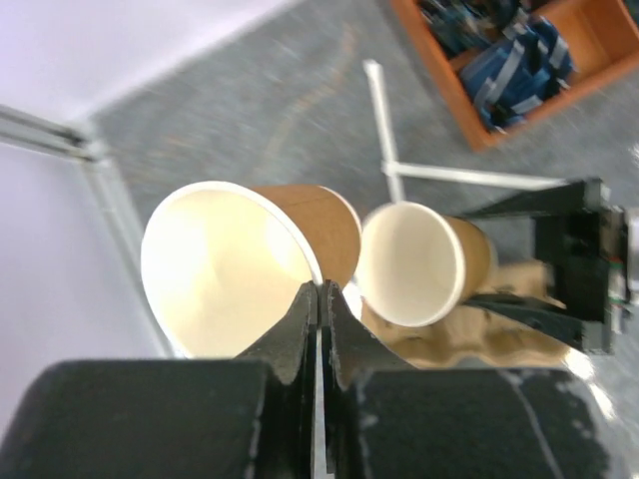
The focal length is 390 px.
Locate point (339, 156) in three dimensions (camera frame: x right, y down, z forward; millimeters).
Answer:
(17, -100, 462)

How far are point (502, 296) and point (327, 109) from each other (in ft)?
0.938

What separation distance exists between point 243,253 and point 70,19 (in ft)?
1.163

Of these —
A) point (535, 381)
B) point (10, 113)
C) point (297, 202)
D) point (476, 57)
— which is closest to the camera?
point (535, 381)

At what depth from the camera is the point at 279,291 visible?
0.196 meters

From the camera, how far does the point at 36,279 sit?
0.400m

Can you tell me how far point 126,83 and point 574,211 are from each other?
0.512m

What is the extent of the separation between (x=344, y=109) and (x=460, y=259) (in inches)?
10.87

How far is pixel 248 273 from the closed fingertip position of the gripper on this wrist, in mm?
58

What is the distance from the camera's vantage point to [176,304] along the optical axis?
0.551 ft

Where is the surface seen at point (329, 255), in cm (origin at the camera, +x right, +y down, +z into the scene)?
(0.2, 0.6, 15.4)

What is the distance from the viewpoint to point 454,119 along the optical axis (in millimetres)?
444

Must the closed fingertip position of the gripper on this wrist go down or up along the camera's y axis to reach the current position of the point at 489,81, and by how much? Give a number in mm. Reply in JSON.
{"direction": "up", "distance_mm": 169}

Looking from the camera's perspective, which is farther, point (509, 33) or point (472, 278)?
point (509, 33)

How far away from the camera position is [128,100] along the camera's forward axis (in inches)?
19.60

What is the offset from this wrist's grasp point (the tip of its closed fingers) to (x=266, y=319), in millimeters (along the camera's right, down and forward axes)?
(-26, 19, 36)

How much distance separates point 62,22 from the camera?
375 millimetres

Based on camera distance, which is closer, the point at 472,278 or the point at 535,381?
the point at 535,381

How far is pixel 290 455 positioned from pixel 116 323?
0.496 metres

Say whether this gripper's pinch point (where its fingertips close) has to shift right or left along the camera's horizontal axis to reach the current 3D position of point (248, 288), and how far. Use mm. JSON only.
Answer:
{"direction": "left", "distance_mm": 36}

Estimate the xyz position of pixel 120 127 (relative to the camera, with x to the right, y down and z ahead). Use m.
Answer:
(-0.264, -0.146, 0.500)

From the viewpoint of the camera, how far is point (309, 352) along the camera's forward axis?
8.4cm

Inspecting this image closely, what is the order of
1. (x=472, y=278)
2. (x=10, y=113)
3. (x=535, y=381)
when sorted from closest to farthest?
(x=535, y=381)
(x=472, y=278)
(x=10, y=113)

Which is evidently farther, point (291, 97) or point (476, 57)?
point (291, 97)

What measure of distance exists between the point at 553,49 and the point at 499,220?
175 mm

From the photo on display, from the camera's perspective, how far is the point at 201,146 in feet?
1.591

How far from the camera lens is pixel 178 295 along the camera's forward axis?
0.170 m
